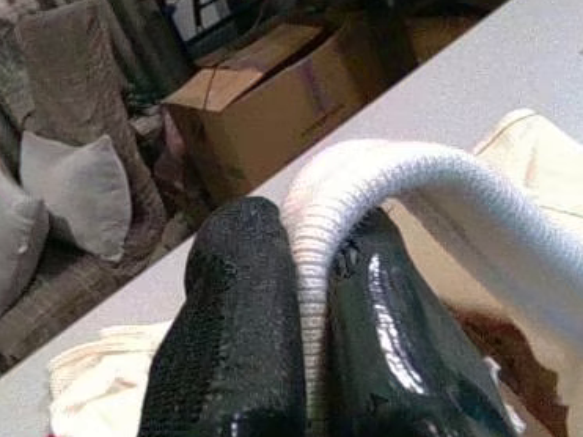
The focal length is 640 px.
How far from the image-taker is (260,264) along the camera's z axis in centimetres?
7.2

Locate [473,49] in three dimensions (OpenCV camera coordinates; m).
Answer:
(0.207, -0.193, 0.735)

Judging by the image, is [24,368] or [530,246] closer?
[530,246]

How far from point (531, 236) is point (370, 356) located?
3.3 cm

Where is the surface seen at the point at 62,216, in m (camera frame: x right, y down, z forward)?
(-0.427, -0.004, 1.160)

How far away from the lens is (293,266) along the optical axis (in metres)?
0.074

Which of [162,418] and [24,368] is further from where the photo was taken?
[24,368]

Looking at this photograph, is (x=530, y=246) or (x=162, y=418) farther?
(x=530, y=246)

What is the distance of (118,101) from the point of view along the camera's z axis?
119.4cm

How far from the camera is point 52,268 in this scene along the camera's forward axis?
3.847 ft

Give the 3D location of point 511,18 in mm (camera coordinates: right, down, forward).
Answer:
(263, -240, 771)

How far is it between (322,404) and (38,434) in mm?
431

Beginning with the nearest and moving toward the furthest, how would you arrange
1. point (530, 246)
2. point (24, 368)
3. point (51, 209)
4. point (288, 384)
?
1. point (288, 384)
2. point (530, 246)
3. point (24, 368)
4. point (51, 209)

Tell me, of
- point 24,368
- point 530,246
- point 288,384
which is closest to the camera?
point 288,384

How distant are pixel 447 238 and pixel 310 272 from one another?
23 mm

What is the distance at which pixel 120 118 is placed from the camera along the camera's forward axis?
1.198 meters

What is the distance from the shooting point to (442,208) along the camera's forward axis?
0.083 metres

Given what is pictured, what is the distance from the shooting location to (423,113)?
2.119 feet

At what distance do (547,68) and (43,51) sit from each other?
99.1cm

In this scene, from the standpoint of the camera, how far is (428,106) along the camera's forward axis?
2.165ft

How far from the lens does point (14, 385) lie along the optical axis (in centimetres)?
50.4

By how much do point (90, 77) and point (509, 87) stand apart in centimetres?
82.3

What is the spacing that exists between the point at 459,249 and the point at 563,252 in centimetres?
1.3
